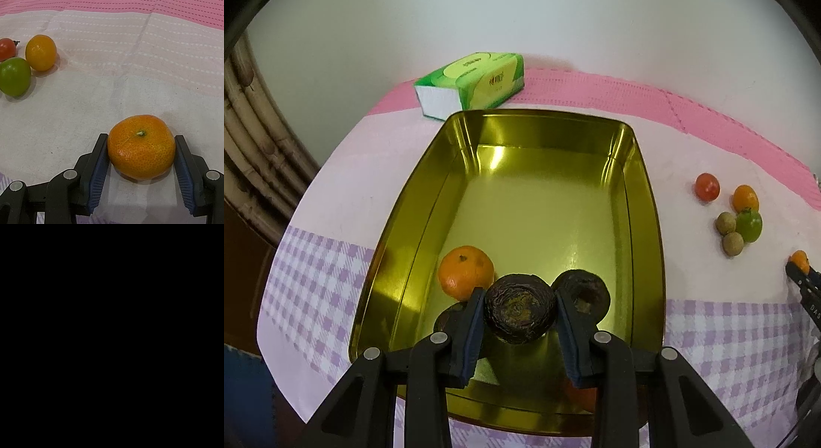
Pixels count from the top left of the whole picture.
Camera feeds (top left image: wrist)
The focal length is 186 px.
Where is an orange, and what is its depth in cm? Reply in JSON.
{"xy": [141, 146], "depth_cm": 9.5}
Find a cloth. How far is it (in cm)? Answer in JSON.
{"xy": [170, 68], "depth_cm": 17.7}
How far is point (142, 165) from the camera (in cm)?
9.3
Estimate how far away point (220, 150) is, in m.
0.123
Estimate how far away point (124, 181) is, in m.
0.110
